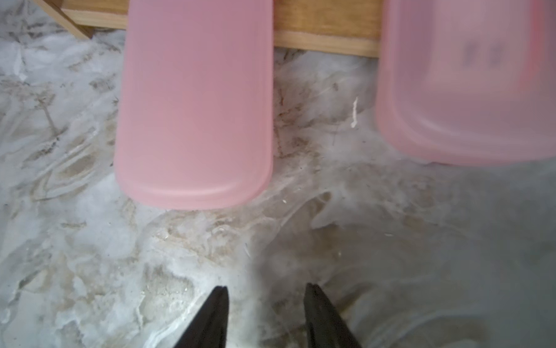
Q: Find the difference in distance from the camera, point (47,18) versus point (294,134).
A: Looks like 2.9 cm.
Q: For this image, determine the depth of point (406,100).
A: 9.0 cm, roughly.
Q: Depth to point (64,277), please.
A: The depth is 12.5 cm.
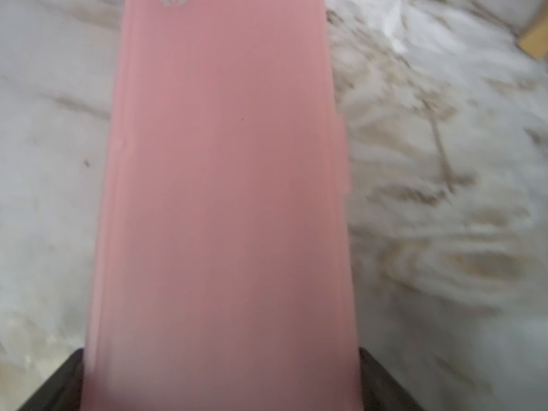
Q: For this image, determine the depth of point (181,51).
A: 10.2 cm, roughly.
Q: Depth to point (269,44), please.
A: The depth is 11.1 cm.
